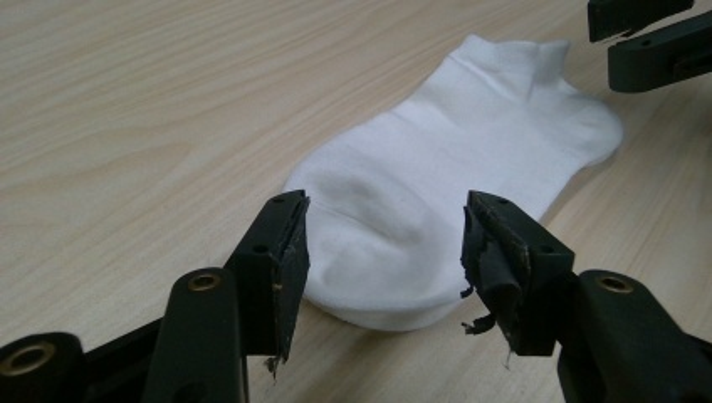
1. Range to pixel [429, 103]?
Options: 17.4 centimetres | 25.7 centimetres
17.4 centimetres
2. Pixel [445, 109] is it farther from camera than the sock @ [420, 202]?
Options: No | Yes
Yes
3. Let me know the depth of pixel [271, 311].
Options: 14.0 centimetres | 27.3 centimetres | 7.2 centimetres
7.2 centimetres
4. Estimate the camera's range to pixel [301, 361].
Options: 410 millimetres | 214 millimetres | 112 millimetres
112 millimetres
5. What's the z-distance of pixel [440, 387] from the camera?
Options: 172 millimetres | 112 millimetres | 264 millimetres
112 millimetres
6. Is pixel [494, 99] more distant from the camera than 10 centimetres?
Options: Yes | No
Yes
